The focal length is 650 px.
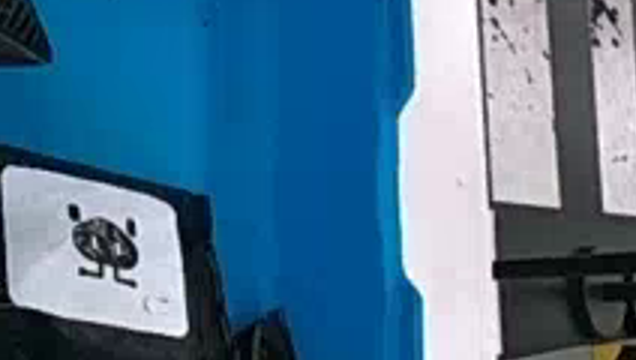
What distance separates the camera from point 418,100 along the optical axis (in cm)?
42.0

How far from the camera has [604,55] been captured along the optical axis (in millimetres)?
2532

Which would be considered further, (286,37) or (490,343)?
(490,343)

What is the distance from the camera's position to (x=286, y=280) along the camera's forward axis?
0.997ft

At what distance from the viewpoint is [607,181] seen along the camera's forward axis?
241.8 cm

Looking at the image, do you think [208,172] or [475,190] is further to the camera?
[475,190]

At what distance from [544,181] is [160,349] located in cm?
202.8

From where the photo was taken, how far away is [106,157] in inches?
10.27

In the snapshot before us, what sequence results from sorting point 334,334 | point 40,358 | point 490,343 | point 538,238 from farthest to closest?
1. point 538,238
2. point 490,343
3. point 334,334
4. point 40,358

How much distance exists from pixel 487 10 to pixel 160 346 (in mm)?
1932

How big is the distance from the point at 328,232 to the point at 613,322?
2.247 meters

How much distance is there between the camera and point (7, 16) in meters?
0.149

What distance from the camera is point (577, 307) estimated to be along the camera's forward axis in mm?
2131

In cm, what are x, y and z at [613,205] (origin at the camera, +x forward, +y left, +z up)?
(242.1, -107.1, -9.7)

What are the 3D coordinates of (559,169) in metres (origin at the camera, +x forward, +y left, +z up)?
(2.179, -0.785, 0.030)

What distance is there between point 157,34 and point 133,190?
89 mm

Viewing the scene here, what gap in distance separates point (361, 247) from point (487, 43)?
70.73 inches

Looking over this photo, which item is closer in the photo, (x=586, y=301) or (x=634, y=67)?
(x=586, y=301)

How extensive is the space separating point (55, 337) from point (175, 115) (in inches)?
4.87

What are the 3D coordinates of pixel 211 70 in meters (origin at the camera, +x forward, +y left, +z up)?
(0.308, 0.050, 0.051)

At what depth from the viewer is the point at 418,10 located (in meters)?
0.433

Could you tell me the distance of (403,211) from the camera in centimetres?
39.6

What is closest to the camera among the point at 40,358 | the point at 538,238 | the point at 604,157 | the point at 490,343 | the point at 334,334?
the point at 40,358
